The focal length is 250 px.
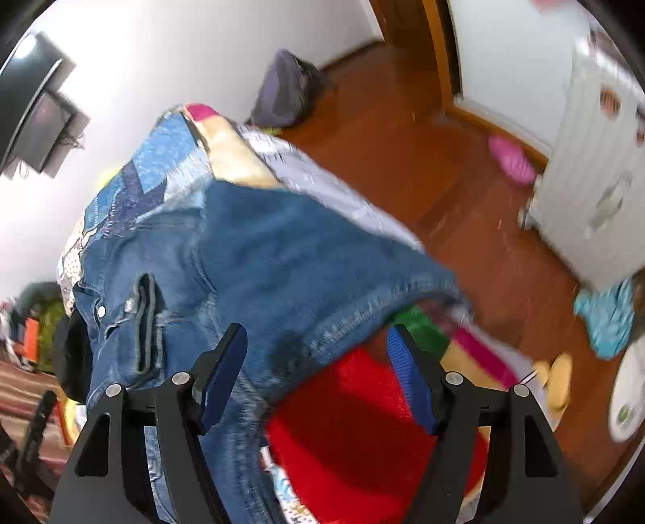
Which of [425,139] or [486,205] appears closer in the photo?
[486,205]

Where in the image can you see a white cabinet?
(597, 169)

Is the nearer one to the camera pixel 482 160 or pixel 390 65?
pixel 482 160

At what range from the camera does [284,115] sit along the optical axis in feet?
3.644

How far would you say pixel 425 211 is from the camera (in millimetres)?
735

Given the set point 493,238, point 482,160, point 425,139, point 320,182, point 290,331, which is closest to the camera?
point 290,331

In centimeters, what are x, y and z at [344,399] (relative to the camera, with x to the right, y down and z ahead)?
(1.5, 6.6, 11.2)

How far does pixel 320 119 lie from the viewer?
113.4 centimetres

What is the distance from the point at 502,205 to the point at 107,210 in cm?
124.4

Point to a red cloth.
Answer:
(346,435)

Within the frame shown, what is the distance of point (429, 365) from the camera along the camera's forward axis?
0.075 meters

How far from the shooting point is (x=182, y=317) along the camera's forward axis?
0.563 ft

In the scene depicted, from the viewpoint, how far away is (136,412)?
5.5cm

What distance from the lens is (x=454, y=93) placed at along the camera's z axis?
70.3 cm

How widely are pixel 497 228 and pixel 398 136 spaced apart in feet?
1.838

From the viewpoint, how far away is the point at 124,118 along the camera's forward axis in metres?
0.862

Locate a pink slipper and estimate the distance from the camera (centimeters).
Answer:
(512,161), 62.5 centimeters

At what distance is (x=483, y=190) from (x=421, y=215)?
25.6 centimetres

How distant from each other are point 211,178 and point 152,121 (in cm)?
109.4

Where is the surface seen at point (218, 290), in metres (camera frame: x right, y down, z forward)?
(-0.069, 0.016, 0.169)
